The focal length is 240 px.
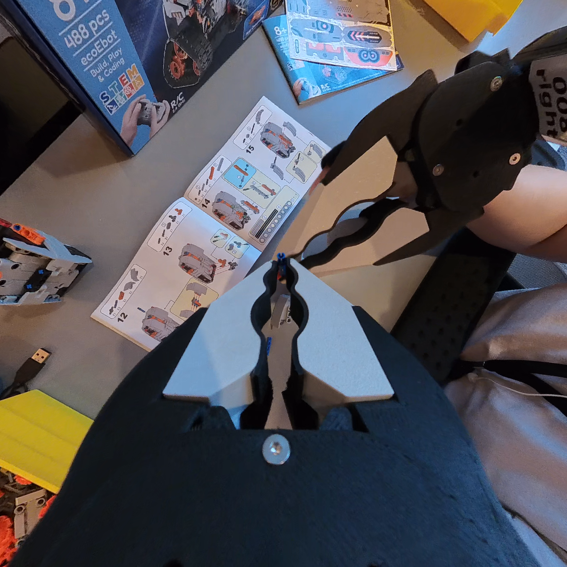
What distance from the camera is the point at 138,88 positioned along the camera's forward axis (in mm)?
242

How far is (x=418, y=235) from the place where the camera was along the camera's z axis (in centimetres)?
15.3

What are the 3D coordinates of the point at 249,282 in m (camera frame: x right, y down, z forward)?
(-0.016, 0.000, 0.111)

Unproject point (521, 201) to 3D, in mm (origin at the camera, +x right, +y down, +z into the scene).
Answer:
(258, -89, 259)

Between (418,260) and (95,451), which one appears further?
(418,260)

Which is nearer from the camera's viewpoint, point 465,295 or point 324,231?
point 324,231

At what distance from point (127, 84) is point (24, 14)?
0.286ft

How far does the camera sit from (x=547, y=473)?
20.8 centimetres

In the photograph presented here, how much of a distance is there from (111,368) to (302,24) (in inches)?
20.97

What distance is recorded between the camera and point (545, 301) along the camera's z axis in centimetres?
27.9

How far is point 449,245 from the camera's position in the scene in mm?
355

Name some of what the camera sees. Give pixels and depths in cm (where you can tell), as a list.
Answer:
- blue kit box (101, 70): 20.2 cm
- open instruction booklet (214, 221): 30.9 cm
- small blue pin (281, 256)

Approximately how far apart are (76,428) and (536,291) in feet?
1.85

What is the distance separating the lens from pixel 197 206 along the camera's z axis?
30.8cm

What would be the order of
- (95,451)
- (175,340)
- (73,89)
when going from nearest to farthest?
(95,451) < (175,340) < (73,89)

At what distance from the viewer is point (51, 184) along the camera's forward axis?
0.28 meters

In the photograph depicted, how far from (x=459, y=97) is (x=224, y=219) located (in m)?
0.25

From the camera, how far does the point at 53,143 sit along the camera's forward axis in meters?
0.29
